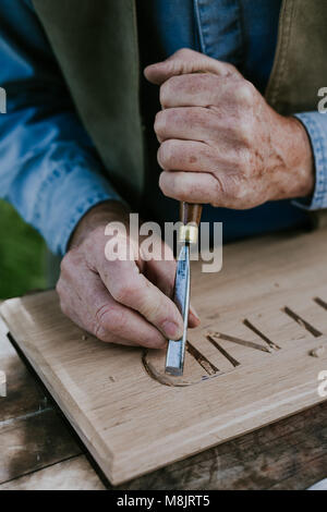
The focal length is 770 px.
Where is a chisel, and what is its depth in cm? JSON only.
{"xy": [182, 282], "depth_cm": 65.8}
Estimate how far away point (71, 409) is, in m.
0.594
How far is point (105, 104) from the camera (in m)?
0.823
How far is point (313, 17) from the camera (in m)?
0.718
